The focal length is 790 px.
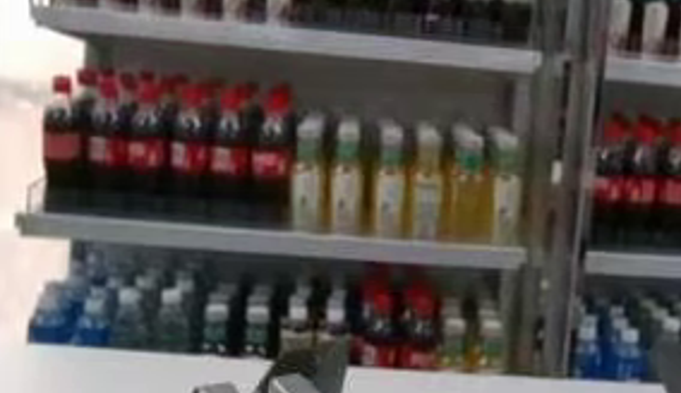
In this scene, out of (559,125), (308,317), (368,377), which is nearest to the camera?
(368,377)

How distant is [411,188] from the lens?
1427mm

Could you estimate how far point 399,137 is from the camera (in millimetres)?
1426

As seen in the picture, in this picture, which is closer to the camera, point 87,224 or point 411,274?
point 87,224

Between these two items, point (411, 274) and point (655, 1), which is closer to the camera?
point (655, 1)

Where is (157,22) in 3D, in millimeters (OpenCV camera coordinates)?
(-303, -294, 1377)

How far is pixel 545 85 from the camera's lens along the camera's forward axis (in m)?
1.36

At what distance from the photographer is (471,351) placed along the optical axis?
148.0cm

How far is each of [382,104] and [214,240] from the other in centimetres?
49.8

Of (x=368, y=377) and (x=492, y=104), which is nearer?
(x=368, y=377)

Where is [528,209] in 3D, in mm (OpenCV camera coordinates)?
(346, 24, 1412)

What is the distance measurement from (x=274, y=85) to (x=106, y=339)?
0.59 m

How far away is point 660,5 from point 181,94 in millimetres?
894

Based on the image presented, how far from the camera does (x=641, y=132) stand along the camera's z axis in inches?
56.42

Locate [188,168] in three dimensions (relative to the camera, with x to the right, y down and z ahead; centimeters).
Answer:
(-25.7, -4.9, 142.0)

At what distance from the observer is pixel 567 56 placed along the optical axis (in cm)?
128.4

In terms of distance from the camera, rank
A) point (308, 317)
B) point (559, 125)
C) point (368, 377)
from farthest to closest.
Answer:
point (308, 317) > point (559, 125) > point (368, 377)

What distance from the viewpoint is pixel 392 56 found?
1.37 m

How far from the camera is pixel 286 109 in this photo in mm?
1459

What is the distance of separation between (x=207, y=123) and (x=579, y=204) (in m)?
0.66

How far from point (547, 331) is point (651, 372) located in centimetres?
25.8

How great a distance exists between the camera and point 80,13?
1385 mm

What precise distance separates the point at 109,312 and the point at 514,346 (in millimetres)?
731
